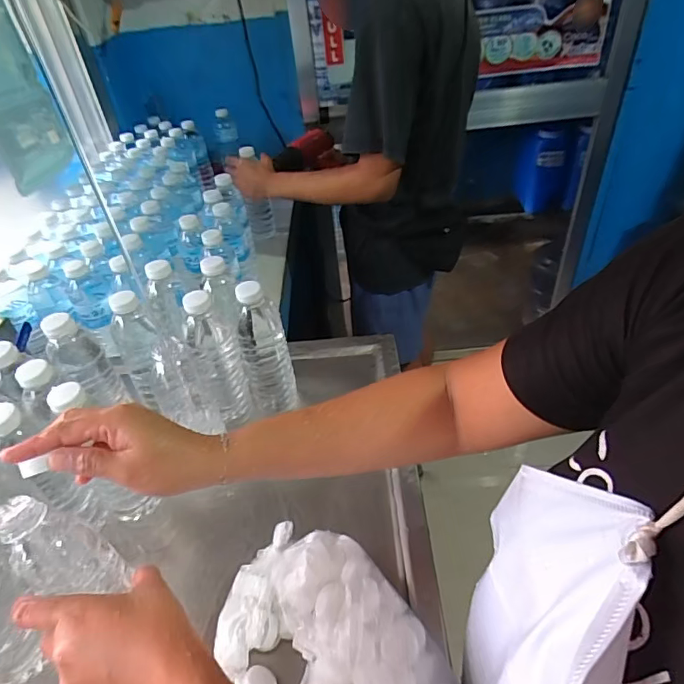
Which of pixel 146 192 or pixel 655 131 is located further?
pixel 655 131

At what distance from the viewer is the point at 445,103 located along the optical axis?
872mm

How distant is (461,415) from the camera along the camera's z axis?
41.4cm

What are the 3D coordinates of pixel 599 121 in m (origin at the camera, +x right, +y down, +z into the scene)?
(0.743, -0.637, 1.379)

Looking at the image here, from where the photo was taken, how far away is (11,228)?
33.86 inches

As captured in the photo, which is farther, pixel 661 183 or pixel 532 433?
pixel 661 183

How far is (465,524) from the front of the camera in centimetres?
95.6

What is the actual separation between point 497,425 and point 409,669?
0.217 metres

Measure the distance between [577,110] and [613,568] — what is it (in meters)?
1.488

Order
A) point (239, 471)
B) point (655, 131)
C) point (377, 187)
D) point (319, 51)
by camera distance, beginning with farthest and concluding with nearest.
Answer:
point (319, 51) > point (655, 131) > point (377, 187) > point (239, 471)

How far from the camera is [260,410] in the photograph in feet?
2.251

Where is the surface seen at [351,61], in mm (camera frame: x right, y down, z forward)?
(23, -721, 1231)

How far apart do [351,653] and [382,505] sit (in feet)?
0.633

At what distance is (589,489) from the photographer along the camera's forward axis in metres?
0.273

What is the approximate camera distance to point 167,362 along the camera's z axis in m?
0.616

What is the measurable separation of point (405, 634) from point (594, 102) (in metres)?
1.495

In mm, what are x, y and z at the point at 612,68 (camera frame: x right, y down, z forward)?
(740, -749, 1310)

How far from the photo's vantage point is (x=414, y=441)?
0.411 meters

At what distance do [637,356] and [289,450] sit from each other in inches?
9.96

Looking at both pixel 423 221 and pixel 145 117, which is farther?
pixel 145 117

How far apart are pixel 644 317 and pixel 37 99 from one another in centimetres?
109.8

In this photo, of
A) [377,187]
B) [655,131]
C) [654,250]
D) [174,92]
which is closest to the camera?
[654,250]

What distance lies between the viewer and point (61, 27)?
3.322ft
